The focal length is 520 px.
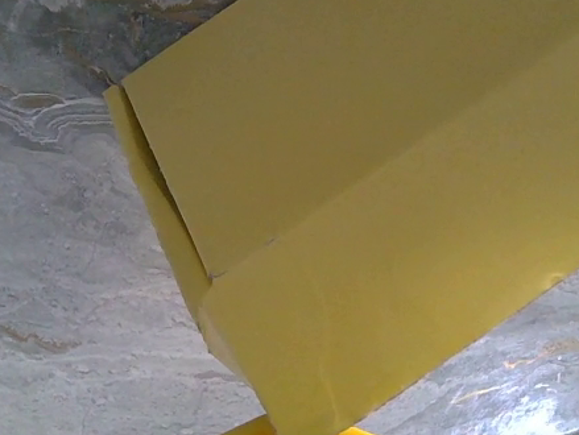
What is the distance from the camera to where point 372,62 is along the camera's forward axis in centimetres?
11.1

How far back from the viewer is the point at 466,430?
0.33 meters

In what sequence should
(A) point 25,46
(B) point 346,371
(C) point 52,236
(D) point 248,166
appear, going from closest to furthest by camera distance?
(B) point 346,371
(D) point 248,166
(A) point 25,46
(C) point 52,236

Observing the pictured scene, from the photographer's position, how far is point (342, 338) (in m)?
0.08

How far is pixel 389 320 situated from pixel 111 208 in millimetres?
158

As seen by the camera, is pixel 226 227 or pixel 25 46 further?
pixel 25 46

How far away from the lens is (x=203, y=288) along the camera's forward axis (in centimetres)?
8.6

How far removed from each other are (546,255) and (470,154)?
2.1cm

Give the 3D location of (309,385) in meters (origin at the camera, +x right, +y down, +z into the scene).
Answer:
(0.003, 0.027, 0.081)

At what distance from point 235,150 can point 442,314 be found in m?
0.05

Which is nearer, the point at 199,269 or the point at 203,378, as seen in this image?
the point at 199,269

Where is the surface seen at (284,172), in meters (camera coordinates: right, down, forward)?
(-0.001, -0.008, 0.098)

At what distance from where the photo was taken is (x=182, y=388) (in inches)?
10.05

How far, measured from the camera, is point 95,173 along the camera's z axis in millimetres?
205

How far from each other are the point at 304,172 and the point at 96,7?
0.13m

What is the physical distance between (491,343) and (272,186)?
0.26 m

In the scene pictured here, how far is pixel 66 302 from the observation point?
22.1 centimetres

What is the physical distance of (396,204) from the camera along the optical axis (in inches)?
3.42

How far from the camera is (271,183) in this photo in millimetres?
97

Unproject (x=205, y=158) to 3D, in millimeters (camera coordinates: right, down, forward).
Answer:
(-19, -13, 114)

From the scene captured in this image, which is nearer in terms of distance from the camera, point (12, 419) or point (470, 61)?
point (470, 61)

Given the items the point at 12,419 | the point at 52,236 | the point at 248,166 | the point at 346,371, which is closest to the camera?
the point at 346,371

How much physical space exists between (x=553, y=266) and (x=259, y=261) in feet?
0.16
